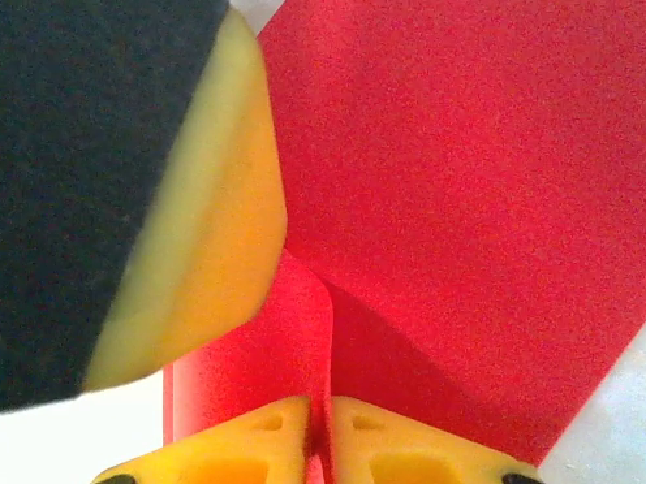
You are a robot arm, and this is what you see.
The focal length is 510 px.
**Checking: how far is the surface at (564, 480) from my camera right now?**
0.085 metres

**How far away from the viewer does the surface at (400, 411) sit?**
0.092 metres

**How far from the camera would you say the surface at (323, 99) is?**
0.110 metres

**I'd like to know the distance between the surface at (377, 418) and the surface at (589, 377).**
0.037 metres

